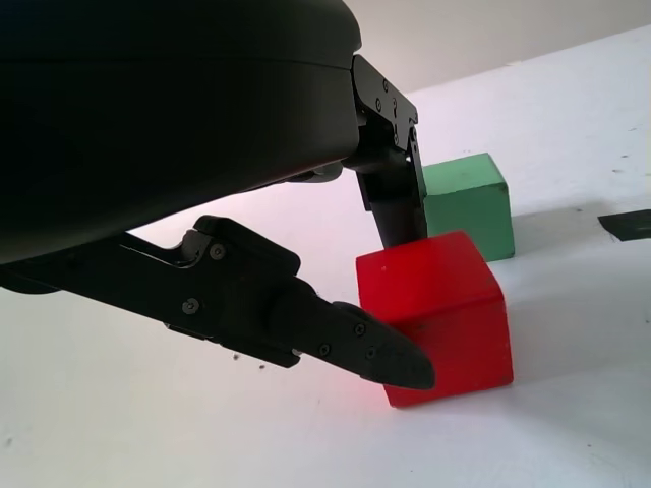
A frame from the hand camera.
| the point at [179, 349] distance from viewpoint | 229 millimetres. |
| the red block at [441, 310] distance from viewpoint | 130 millimetres. |
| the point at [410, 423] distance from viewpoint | 153 millimetres. |
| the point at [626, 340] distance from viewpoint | 155 millimetres. |
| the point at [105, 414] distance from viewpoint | 205 millimetres. |
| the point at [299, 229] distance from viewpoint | 306 millimetres. |
